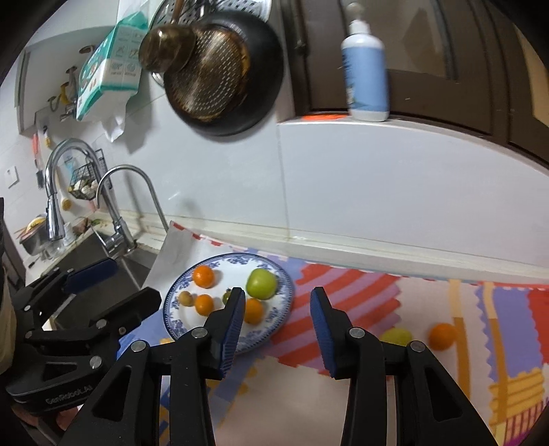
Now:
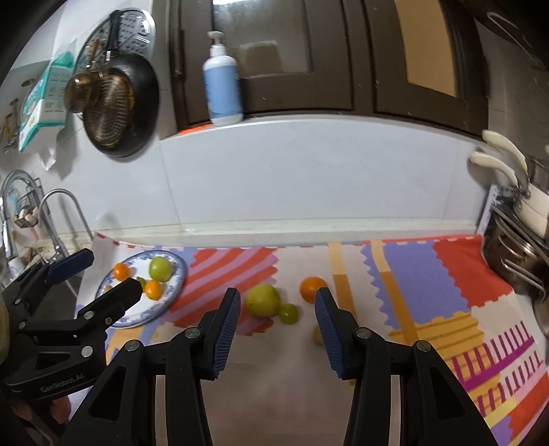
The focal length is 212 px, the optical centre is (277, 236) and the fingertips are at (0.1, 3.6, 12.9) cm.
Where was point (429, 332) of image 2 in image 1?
[515, 387]
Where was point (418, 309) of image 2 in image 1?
[511, 362]
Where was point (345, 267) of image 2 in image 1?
[462, 309]
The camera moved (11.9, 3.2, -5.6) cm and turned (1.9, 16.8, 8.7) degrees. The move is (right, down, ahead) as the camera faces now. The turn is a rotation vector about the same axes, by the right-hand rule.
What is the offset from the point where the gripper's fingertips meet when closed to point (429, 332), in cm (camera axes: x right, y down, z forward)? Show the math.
Same point in image 1: (515, 387)
Lens distortion: too large to triangulate
Depth by eye ≈ 22.6 cm
Right of the camera ≈ 22.2 cm
Down from the camera ≈ 14.0 cm
Offset = (right, down, depth) - fingertips = (22.2, 14.0, 22.6) - (0.1, 3.6, 12.9) = (22.1, 10.4, 9.7) cm
Between the fingers? no
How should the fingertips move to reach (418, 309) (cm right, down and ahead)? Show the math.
Same point in image 1: (511, 362)
Lens distortion: too large to triangulate
Depth by eye ≈ 26.4 cm
Right of the camera ≈ 22.0 cm
Down from the camera ≈ 11.5 cm
Offset = (right, down, depth) - fingertips = (22.0, 11.5, 26.4) - (0.1, 3.6, 12.9) = (21.9, 7.9, 13.5) cm
Between the fingers? no
